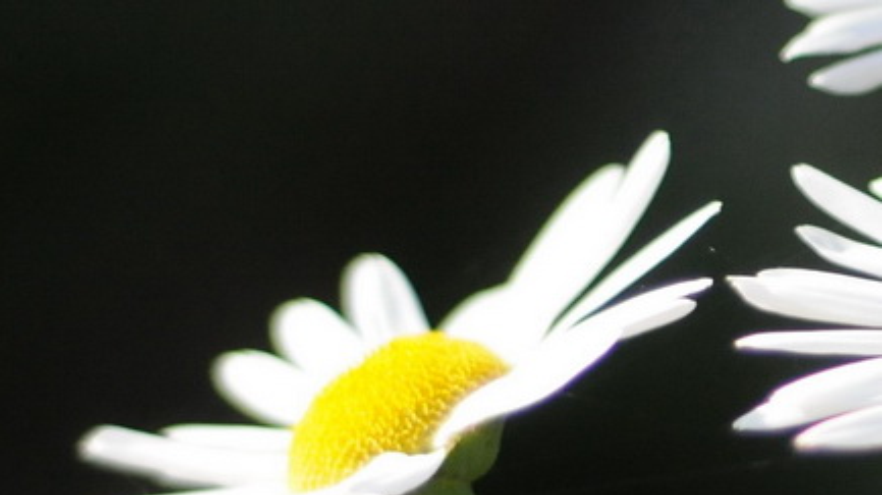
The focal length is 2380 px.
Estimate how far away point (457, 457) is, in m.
0.115
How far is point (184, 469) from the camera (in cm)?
14.0
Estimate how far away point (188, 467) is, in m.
0.141
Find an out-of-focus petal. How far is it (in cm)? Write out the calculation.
Position in the image: (178, 459)
Opposite edges: (78, 445), (284, 473)
Span in pixels = sqrt((284 - 78)^2 + (473 - 445)^2) = 208 px
Actual span: about 1.2 cm
Distance from the camera = focal length * actual span / span in pixels = 2380 * 1.2 / 208 = 13.7 cm
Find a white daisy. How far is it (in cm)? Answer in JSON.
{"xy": [371, 396], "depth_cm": 12.6}
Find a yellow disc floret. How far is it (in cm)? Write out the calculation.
Position in the image: (386, 406)
Opposite edges: (290, 467), (481, 345)
Span in pixels = sqrt((481 - 290)^2 + (467 - 345)^2) = 227 px
Actual span: about 1.2 cm
Distance from the camera = focal length * actual span / span in pixels = 2380 * 1.2 / 227 = 12.6 cm
